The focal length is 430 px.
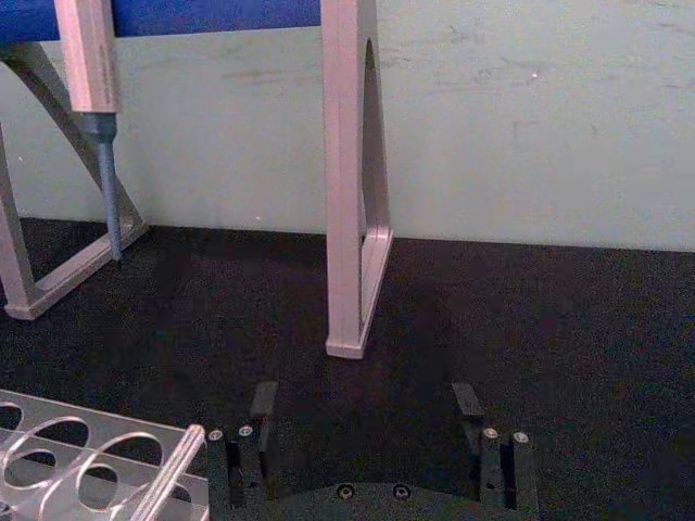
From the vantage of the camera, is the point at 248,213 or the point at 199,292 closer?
the point at 199,292

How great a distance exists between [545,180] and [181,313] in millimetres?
336

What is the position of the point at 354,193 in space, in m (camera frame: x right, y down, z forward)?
(0.006, -0.040, 0.258)

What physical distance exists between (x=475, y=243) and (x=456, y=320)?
0.390 ft

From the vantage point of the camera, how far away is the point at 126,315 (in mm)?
354

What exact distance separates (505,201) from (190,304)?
0.298 m

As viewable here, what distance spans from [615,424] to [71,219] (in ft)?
1.932

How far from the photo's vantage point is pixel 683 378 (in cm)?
25.9

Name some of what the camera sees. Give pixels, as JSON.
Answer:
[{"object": "test tube rack", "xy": [88, 461]}]

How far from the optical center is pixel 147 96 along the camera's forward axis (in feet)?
1.393

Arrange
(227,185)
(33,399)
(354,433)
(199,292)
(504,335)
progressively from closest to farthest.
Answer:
(33,399) → (354,433) → (504,335) → (199,292) → (227,185)

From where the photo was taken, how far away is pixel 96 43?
0.250 m

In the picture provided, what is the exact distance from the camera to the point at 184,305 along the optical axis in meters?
0.361

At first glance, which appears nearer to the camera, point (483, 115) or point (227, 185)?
point (483, 115)

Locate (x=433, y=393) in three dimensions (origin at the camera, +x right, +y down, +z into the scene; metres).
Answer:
(0.055, 0.082, 0.264)

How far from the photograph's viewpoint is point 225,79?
15.72 inches

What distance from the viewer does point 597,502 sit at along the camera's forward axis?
0.661 feet

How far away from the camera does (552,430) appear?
235mm
